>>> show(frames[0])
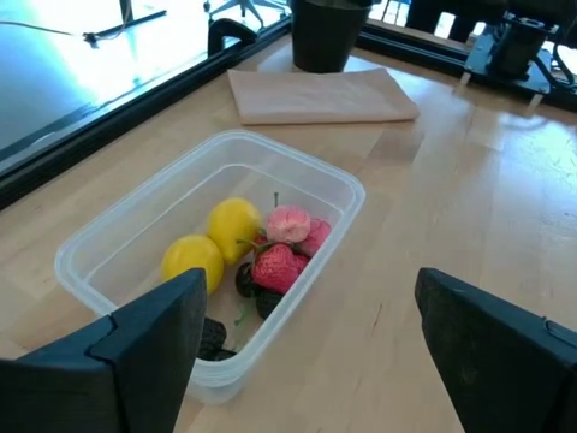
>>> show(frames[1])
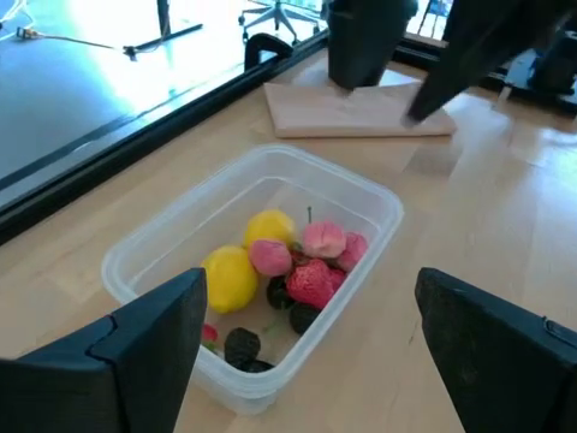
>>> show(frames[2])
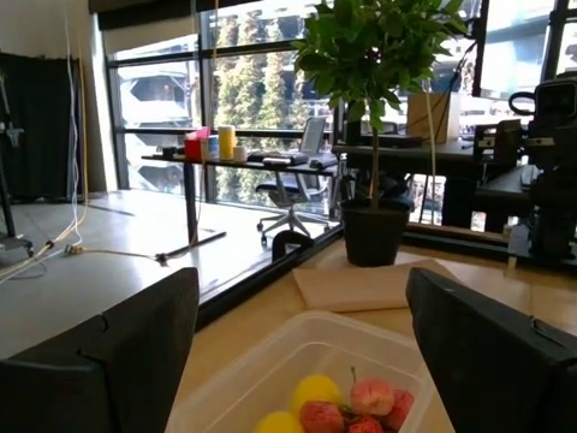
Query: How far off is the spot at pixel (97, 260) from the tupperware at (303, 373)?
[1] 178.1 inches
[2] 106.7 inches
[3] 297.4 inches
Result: 2
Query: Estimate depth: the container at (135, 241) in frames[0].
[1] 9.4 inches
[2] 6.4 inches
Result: 1
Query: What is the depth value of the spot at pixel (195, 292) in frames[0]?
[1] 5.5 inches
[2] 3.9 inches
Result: 2
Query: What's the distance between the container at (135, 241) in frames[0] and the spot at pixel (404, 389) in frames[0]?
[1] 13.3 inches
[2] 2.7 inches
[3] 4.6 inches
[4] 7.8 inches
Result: 4
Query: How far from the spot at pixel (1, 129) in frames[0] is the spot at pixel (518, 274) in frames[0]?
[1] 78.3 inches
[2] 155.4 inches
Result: 1
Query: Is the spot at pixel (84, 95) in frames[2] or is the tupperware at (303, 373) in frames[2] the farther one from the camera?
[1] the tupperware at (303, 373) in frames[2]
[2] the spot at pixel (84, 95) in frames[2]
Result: 2
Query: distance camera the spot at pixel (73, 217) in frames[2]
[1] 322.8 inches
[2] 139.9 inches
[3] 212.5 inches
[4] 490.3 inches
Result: 2
